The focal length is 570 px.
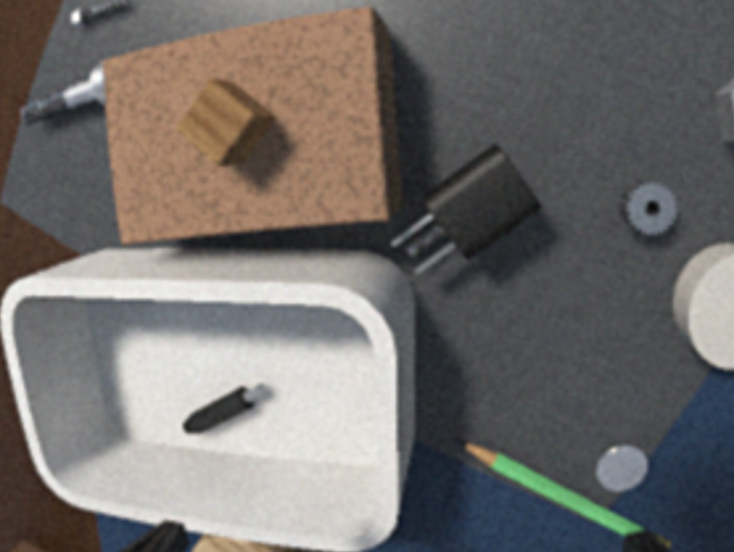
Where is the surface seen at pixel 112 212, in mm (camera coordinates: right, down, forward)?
(-117, -30, 243)

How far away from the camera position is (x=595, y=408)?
0.22 meters

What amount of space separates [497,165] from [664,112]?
0.250ft

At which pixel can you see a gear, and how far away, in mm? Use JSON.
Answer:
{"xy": [656, 209], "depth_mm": 192}

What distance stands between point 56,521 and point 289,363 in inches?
58.31

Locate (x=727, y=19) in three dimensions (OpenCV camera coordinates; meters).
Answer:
(0.137, -0.104, 0.177)

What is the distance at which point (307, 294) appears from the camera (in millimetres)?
174

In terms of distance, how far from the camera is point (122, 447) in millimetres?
258

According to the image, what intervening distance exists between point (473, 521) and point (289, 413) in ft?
0.33

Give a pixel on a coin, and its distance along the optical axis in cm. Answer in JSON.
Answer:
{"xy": [621, 468], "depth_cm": 22.4}

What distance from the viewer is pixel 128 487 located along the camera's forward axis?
225 millimetres

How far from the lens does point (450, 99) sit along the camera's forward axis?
0.676 ft

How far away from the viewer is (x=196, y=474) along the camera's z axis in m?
0.24

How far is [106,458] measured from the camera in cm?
24.7

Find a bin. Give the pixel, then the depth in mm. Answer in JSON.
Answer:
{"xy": [186, 357], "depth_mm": 249}

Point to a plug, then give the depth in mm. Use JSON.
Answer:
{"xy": [223, 410], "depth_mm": 239}

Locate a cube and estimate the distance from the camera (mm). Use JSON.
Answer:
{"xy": [225, 122], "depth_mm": 164}

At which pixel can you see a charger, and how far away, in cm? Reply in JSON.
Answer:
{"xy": [473, 207], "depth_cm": 18.4}

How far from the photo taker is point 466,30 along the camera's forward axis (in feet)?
0.65
